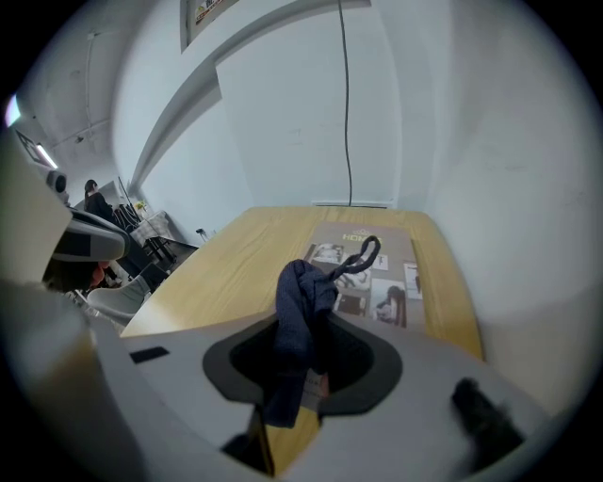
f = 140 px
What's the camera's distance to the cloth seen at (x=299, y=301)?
9.8 centimetres
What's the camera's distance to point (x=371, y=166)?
43.3 centimetres
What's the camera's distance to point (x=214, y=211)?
114.1 centimetres
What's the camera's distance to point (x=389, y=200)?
47.6 centimetres
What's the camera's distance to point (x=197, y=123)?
67.0 centimetres
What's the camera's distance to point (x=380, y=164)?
41.6 centimetres
